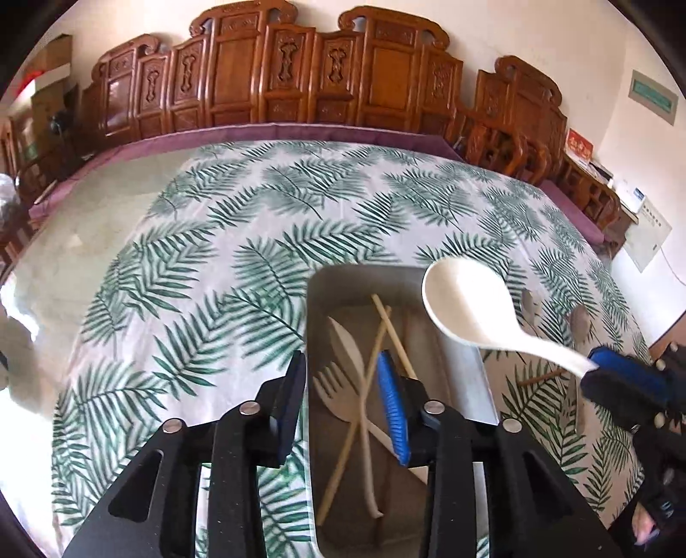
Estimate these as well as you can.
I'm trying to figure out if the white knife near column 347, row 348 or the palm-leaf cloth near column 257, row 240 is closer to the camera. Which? white knife
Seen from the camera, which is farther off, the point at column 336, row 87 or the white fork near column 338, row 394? point at column 336, row 87
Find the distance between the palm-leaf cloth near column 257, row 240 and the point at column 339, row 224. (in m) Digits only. 0.106
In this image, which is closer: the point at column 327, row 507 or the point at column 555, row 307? point at column 327, row 507
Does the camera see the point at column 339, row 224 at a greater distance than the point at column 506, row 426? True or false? true
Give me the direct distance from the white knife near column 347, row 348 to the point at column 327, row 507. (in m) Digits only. 0.130
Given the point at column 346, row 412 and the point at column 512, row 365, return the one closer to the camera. point at column 346, row 412
